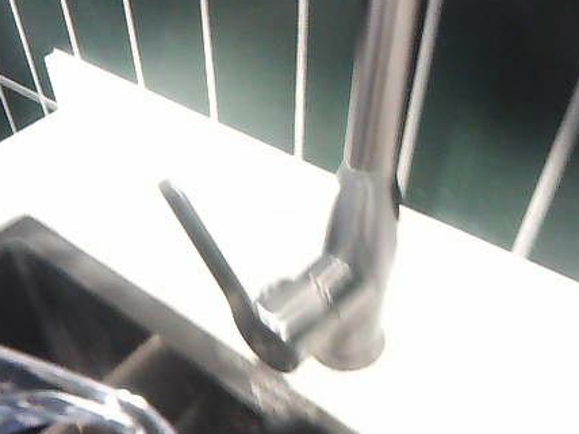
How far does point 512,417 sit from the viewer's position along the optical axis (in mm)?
342

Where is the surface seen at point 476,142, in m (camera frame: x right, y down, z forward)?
(0.098, -0.039, 0.333)

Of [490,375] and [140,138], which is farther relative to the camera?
[140,138]

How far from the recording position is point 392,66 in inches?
9.34

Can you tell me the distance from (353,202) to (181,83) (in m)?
0.220

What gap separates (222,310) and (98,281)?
88mm

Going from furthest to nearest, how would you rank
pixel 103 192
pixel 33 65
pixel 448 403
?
pixel 33 65, pixel 103 192, pixel 448 403

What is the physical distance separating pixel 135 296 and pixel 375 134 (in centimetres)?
21.3

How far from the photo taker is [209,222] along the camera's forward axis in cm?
45.8

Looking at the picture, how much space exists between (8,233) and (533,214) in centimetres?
35.2

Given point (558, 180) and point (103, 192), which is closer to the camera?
point (558, 180)

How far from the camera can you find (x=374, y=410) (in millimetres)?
344

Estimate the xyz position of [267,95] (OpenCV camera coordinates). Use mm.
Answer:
(-15, -80, 408)

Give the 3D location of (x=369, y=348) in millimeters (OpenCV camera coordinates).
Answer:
(47, 76, 356)

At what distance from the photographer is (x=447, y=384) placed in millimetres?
357

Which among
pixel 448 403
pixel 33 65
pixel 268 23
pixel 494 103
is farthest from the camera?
pixel 33 65

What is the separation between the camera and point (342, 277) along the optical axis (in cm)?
30.2

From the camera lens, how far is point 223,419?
361 millimetres

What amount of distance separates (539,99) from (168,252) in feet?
0.844

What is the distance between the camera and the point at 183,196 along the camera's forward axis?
277 millimetres

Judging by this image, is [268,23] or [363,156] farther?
[268,23]

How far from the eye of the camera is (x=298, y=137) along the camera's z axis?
0.411 metres

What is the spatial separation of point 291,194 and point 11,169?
0.793 ft
